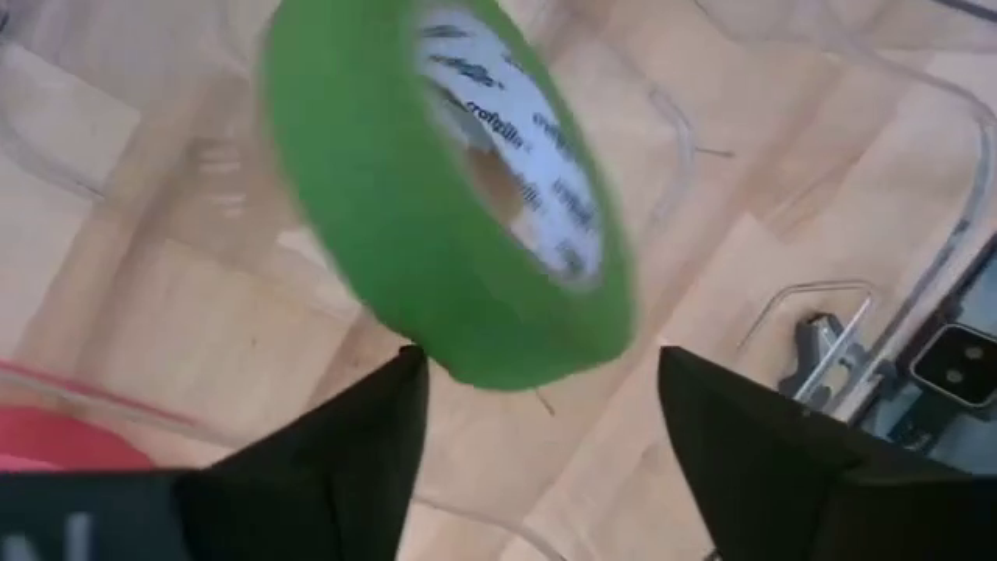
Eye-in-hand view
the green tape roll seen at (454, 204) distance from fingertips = 4.2 cm.
